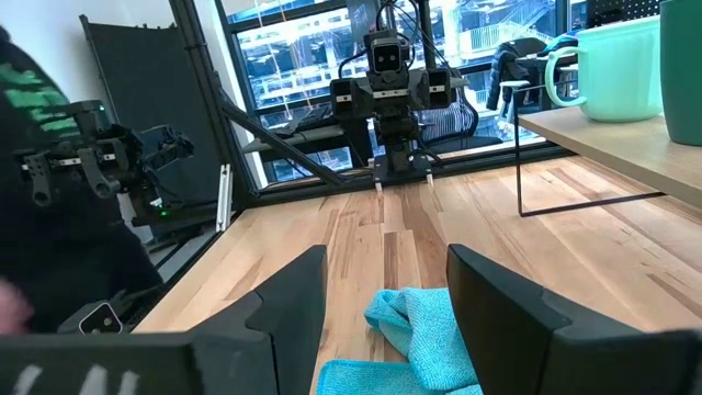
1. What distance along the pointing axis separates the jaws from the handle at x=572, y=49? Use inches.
11.3
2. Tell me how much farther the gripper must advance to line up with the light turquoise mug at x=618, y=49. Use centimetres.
25.4
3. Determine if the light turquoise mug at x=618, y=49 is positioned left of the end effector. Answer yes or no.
No
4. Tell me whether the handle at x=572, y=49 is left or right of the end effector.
right
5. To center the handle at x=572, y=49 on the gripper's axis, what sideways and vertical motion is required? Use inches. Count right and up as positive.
8.0, 2.8
